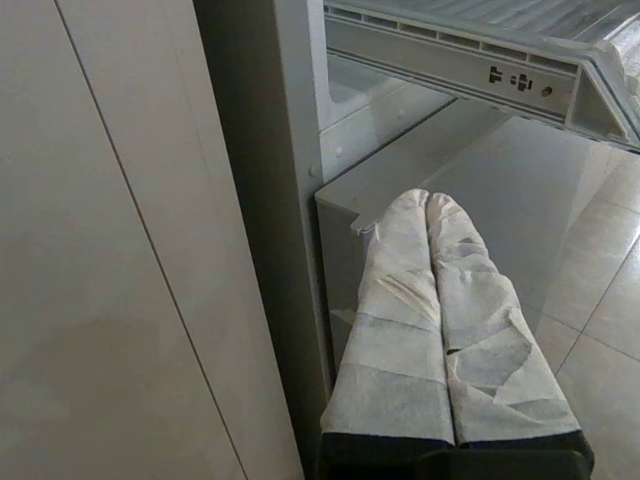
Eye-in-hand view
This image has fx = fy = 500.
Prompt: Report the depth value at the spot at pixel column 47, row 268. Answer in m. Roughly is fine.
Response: 0.27 m or so.

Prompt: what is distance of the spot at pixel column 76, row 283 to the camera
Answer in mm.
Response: Somewhere near 289 mm.

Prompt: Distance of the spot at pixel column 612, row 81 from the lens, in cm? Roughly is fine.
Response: 26 cm, roughly.

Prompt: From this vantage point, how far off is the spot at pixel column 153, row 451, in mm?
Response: 392 mm from the camera.

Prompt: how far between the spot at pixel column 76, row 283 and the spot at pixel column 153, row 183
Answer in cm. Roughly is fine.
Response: I'd say 7 cm.

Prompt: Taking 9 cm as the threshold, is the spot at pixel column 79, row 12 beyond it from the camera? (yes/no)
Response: Yes

